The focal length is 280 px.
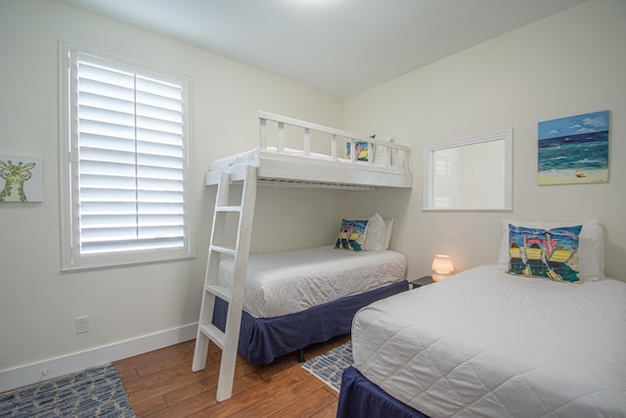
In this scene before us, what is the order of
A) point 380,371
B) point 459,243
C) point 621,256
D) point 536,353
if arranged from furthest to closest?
point 459,243 > point 621,256 > point 380,371 > point 536,353

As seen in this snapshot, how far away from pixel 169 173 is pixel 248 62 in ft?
4.57

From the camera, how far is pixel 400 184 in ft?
9.74

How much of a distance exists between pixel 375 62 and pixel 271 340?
2734mm

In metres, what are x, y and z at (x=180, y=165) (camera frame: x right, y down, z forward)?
(-1.16, -0.38, 2.50)

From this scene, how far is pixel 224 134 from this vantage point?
2.78 m

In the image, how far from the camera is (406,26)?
232 centimetres

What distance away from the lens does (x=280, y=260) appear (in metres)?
2.59

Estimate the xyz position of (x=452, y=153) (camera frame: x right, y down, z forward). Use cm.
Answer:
(157, -63, 320)

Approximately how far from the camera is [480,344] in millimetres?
997

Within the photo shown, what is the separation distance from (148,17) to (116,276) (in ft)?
6.58

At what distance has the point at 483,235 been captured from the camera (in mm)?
2561

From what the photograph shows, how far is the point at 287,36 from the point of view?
2453 millimetres

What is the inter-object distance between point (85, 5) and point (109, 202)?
142 centimetres

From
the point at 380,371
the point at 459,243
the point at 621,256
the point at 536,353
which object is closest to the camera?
the point at 536,353

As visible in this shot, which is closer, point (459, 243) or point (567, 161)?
point (567, 161)

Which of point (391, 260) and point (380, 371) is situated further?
point (391, 260)

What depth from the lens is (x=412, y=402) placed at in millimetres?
1069

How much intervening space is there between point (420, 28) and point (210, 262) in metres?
2.52

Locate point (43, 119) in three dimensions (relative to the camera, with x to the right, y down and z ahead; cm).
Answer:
(-184, -61, 194)

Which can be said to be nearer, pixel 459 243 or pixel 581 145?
pixel 581 145

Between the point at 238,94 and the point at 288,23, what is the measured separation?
2.93 feet

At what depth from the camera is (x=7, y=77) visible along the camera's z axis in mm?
1831
